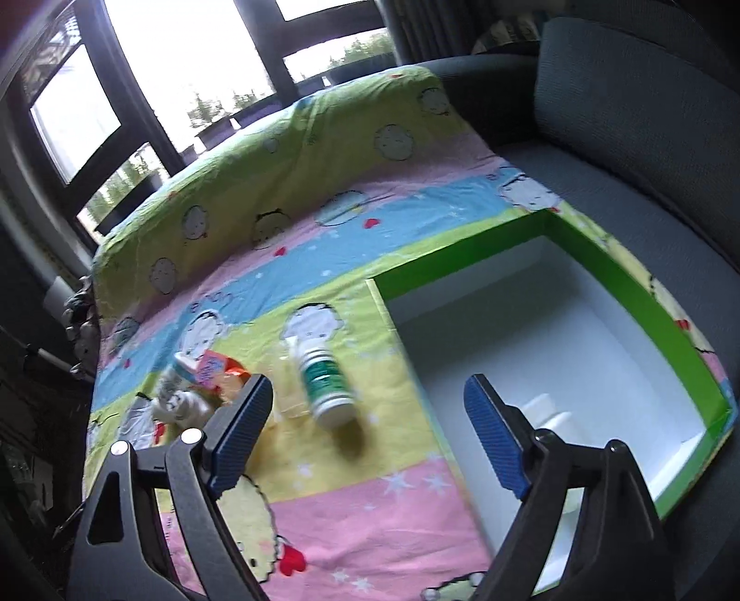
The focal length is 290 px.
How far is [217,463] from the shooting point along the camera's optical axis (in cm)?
6.3

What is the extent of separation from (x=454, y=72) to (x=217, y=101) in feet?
3.357

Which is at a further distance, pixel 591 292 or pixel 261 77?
pixel 261 77

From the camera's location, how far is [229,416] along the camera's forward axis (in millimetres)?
82

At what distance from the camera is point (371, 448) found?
218mm

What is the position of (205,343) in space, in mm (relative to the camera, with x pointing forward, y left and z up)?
(375, 252, -62)

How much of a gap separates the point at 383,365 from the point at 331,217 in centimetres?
30.4

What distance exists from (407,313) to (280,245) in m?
0.305

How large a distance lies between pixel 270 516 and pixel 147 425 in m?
0.284

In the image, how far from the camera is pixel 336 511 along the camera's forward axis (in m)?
0.187

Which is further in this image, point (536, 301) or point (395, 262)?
point (395, 262)

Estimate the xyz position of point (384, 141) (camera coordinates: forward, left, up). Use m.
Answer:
(0.490, -0.025, 0.314)

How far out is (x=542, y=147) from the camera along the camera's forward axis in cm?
48.7

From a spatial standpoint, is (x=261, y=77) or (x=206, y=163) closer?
(x=206, y=163)

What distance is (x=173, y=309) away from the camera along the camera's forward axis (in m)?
0.481

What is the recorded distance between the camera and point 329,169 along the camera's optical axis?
51.0cm

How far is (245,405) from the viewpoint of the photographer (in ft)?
0.292

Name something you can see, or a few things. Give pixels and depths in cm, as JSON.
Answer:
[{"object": "white bottle", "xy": [546, 411], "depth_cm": 18.5}]
